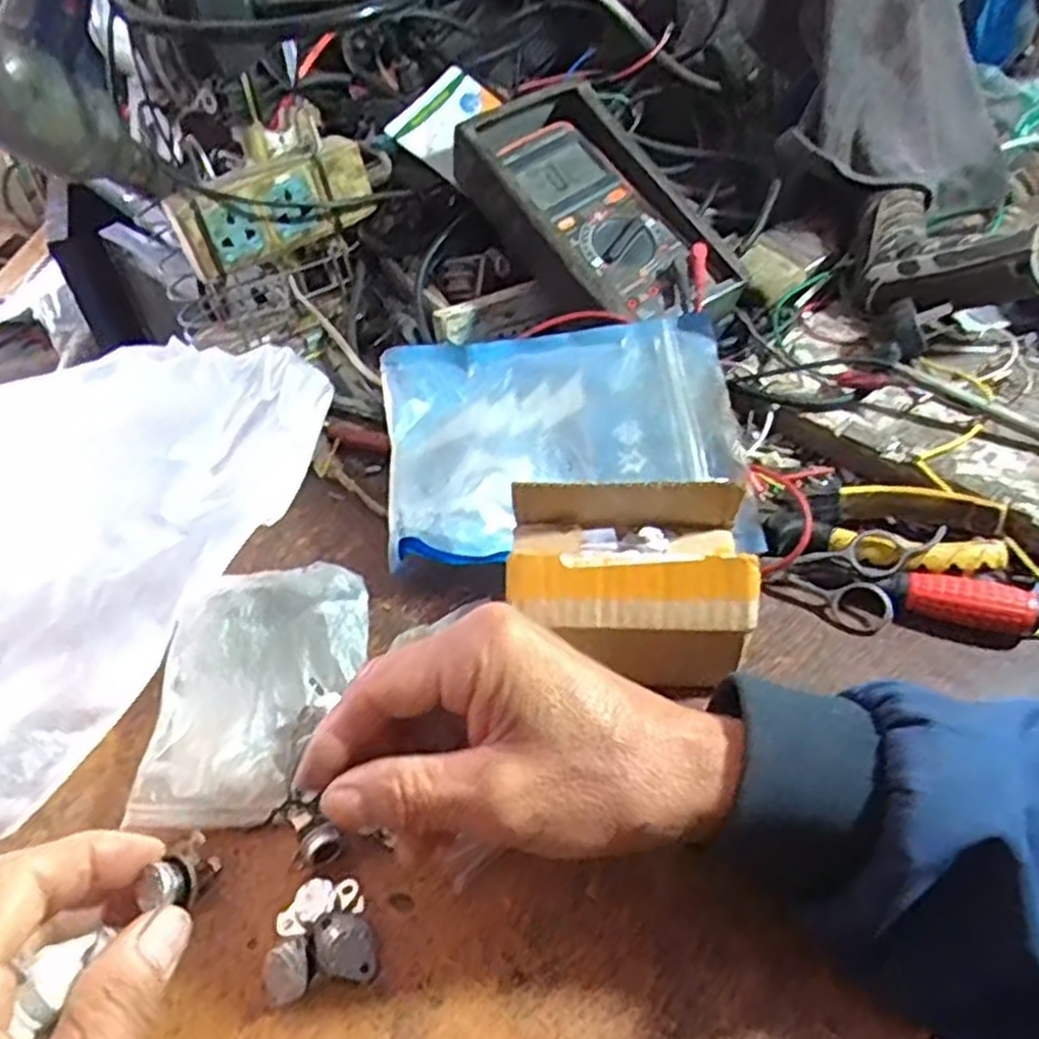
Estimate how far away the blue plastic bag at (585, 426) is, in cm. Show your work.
Edge pixels: (390, 461), (738, 423)
Real size: about 20.0 cm
Size in the image = sqrt((738 - 390)^2 + (461 - 423)^2) = 350 px
Focal length: about 790 px
Depth = focal length * real size / size in the image = 790 * 20.0 / 350 = 45.1 cm
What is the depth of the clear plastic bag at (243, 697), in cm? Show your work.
Edge pixels: (291, 569), (219, 830)
Real size: about 12.6 cm
Size in the image = sqrt((291 - 219)^2 + (830 - 569)^2) = 271 px
Depth = focal length * real size / size in the image = 790 * 12.6 / 271 = 36.7 cm
